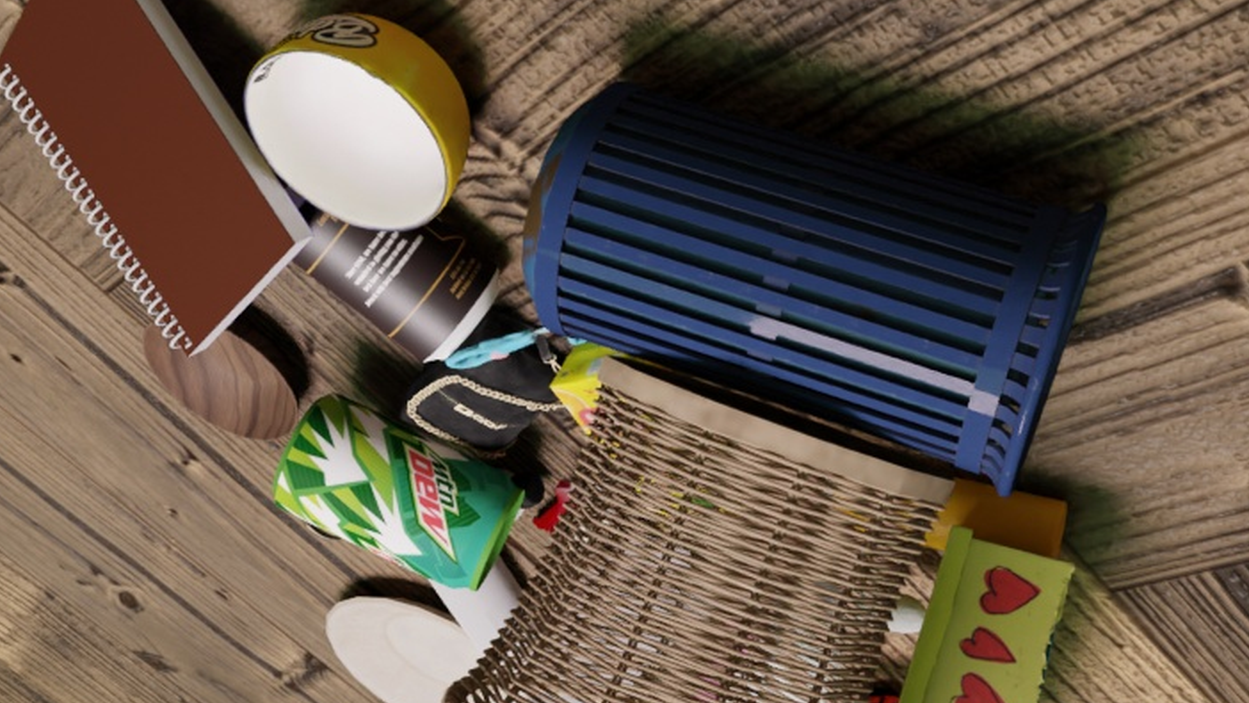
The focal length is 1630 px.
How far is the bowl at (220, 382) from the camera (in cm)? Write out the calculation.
Edge pixels: (159, 382), (293, 383)
Actual size ~ 9.2 cm
Size in the image = sqrt((293 - 159)**2 + (383 - 382)**2) = 134 px
Distance from the camera = focal length * actual size / size in the image = 1630 * 9.2 / 134 = 111.9 cm
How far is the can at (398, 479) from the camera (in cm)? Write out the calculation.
Edge pixels: (286, 443), (505, 544)
Actual size ~ 15.5 cm
Size in the image = sqrt((505 - 286)**2 + (544 - 443)**2) = 241 px
Distance from the camera = focal length * actual size / size in the image = 1630 * 15.5 / 241 = 104.8 cm
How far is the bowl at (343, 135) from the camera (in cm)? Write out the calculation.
Edge pixels: (245, 121), (470, 121)
Actual size ~ 11.7 cm
Size in the image = 470 - 245 = 225 px
Distance from the camera = focal length * actual size / size in the image = 1630 * 11.7 / 225 = 84.8 cm
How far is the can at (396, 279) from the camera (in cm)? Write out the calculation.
Edge pixels: (318, 216), (468, 339)
Actual size ~ 11.2 cm
Size in the image = sqrt((468 - 318)**2 + (339 - 216)**2) = 194 px
Distance from the camera = focal length * actual size / size in the image = 1630 * 11.2 / 194 = 94.1 cm
